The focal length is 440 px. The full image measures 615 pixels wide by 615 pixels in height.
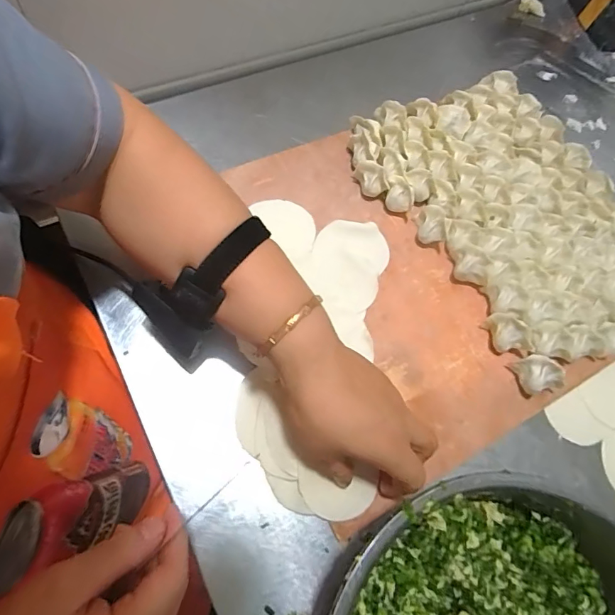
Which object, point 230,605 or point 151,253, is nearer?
point 151,253

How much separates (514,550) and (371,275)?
0.245m

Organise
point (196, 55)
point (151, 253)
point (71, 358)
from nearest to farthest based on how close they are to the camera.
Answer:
point (151, 253) < point (71, 358) < point (196, 55)

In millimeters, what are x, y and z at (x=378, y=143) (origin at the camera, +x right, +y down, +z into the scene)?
(79, -189, 475)

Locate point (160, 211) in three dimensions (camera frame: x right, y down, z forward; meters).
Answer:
(-0.099, -0.066, 0.282)

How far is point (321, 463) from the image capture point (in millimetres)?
343

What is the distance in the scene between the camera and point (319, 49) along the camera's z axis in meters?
0.539

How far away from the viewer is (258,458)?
1.286 ft

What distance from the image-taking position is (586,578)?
379 mm

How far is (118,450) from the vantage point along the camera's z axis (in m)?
0.394

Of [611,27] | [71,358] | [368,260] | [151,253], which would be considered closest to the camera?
[151,253]

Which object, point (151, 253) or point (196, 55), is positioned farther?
point (196, 55)

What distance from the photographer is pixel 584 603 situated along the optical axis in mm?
370

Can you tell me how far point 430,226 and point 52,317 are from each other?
364mm

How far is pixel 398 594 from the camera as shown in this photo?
1.082 feet

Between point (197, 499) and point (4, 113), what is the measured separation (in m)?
0.320

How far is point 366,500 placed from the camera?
0.388 metres

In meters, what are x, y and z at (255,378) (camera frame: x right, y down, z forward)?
(-0.048, 0.060, 0.401)

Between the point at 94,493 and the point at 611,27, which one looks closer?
the point at 94,493

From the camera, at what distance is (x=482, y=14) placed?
0.636 metres

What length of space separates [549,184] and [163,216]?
430 mm

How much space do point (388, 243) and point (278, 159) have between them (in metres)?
0.155

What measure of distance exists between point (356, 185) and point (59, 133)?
31.9cm
